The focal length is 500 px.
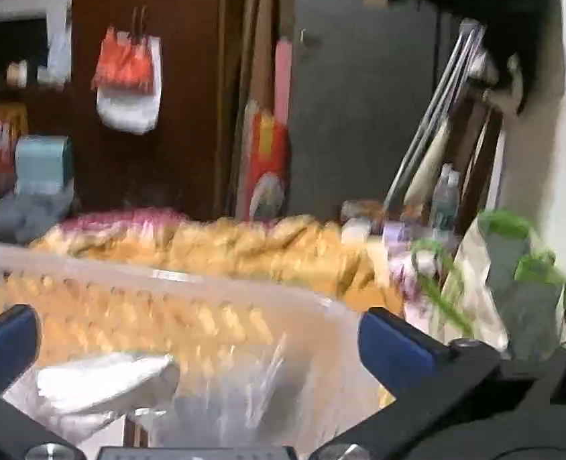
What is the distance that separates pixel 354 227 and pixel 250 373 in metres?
1.289

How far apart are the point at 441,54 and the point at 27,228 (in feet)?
7.205

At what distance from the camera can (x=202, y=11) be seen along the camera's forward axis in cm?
217.5

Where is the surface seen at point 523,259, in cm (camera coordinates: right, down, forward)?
(35.8, 4.9, 68.1)

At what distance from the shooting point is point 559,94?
1027mm

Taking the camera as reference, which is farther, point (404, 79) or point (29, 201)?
point (404, 79)

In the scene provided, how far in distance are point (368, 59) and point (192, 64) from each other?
0.923 meters

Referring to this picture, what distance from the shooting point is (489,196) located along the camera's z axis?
59.02 inches

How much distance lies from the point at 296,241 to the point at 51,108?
1853 mm

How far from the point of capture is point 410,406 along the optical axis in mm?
74

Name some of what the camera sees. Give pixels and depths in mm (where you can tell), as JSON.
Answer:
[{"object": "clear slotted plastic basket", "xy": [139, 276]}, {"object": "silvery wrapped packet", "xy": [106, 380], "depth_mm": 243}]

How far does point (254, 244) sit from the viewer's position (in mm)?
1214

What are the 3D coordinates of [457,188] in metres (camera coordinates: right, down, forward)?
(0.540, -0.118, 1.477)

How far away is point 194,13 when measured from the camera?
218.2cm

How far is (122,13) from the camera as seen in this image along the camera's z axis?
2210 millimetres

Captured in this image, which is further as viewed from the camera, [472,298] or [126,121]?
[126,121]

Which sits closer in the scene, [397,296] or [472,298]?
[472,298]

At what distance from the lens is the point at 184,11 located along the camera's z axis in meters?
2.182
